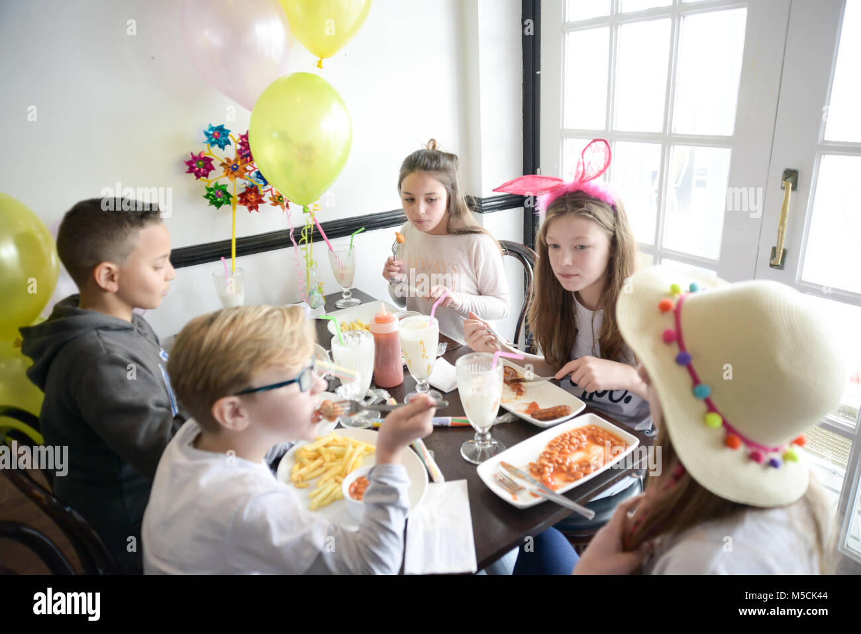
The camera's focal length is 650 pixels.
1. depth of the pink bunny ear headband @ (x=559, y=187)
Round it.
58 inches
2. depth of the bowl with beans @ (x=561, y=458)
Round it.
43 inches
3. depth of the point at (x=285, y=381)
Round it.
38 inches
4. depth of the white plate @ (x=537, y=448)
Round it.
44 inches
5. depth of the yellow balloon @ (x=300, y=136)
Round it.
65 inches
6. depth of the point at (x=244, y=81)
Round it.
70 inches
